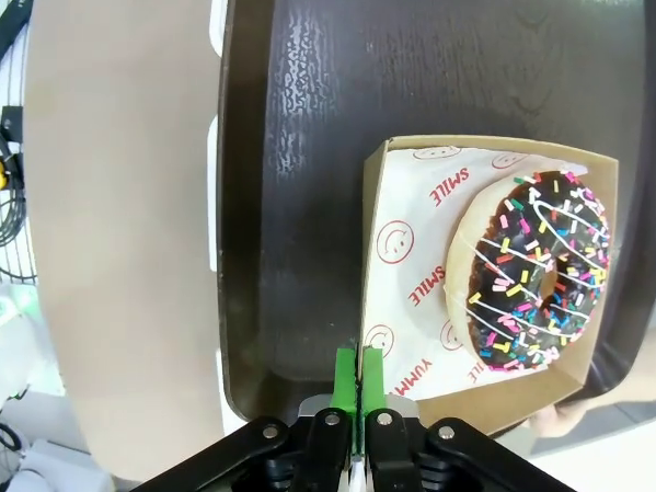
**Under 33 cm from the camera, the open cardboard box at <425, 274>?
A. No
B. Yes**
B

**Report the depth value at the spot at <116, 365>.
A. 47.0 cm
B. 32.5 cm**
A

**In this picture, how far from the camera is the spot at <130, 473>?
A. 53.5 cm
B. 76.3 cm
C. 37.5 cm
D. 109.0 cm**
A

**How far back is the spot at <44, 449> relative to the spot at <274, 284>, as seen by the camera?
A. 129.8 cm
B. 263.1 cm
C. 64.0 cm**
A

